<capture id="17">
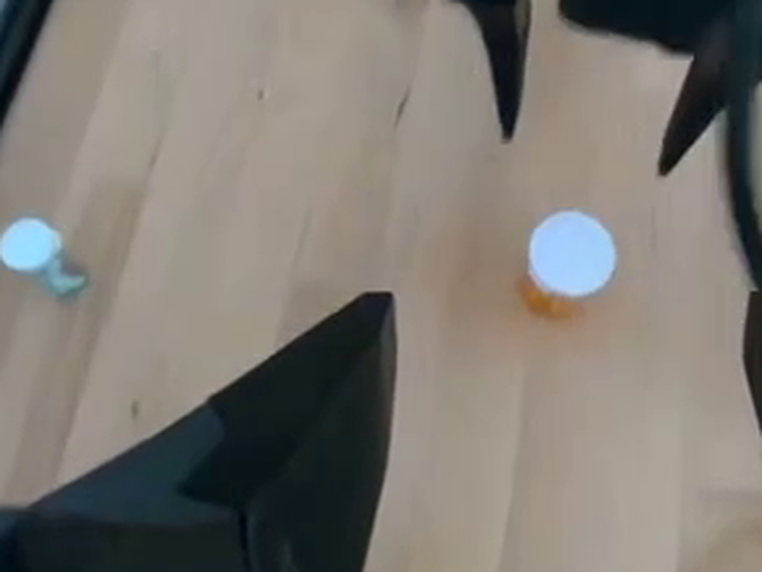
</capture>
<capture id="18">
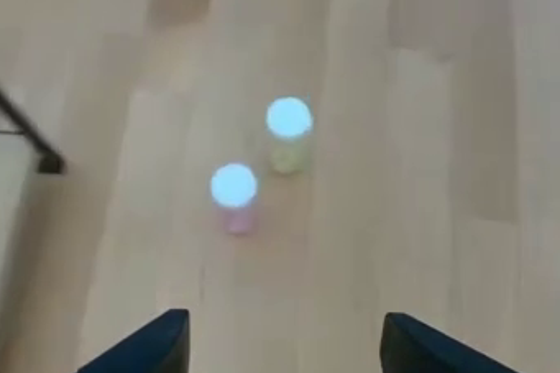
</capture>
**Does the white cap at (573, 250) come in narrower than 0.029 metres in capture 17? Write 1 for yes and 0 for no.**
0

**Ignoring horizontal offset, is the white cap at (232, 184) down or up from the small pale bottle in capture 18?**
Down

